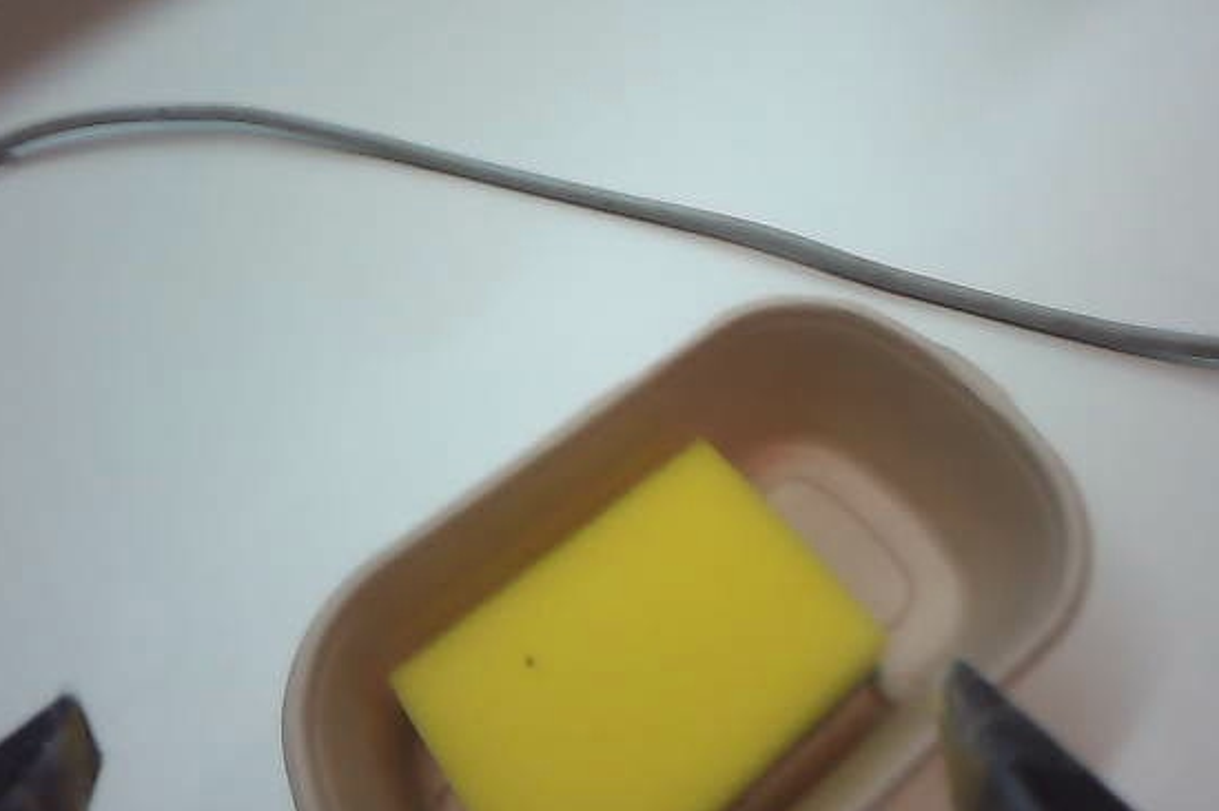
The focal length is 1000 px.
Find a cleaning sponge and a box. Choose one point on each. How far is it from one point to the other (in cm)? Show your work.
Cleaning sponge: at (634, 663), depth ≈ 24.5 cm
Box: at (1047, 519), depth ≈ 26.2 cm
Difference across the image ≈ 11.3 cm
Depth difference = 26.2 - 24.5 = 1.7 cm
Total distance = √(difference across the image² + depth difference²) = √(11.3² + 1.7²) = 11.4 cm
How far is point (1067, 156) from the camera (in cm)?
37.2
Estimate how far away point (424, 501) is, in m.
0.315
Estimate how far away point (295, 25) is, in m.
0.461
